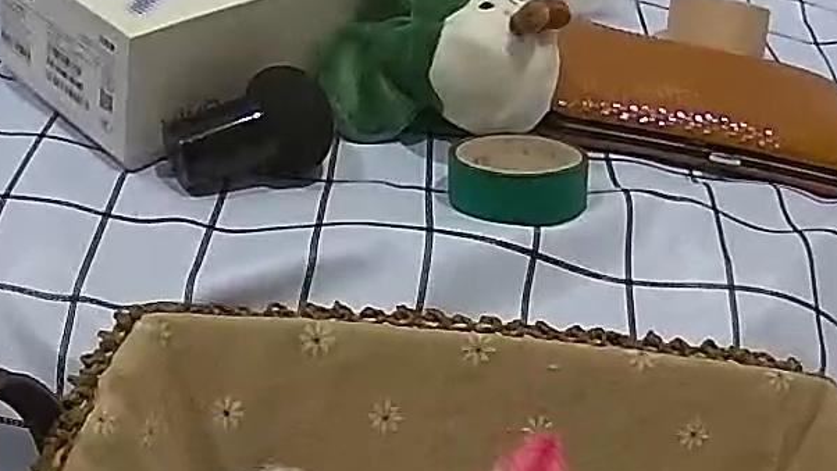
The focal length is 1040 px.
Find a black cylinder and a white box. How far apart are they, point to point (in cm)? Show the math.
Black cylinder: at (253, 146), depth ≈ 33.9 cm
White box: at (184, 7), depth ≈ 32.6 cm
Difference across the image ≈ 5.1 cm
Depth difference = 33.9 - 32.6 = 1.3 cm
Total distance = √(difference across the image² + depth difference²) = √(5.1² + 1.3²) = 5.3 cm
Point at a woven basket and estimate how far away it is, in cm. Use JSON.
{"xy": [698, 438], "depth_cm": 30.2}
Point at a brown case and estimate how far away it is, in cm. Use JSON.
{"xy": [712, 111], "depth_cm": 38.0}
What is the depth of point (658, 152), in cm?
37.8
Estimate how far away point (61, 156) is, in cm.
35.1
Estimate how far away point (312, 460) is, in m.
0.306
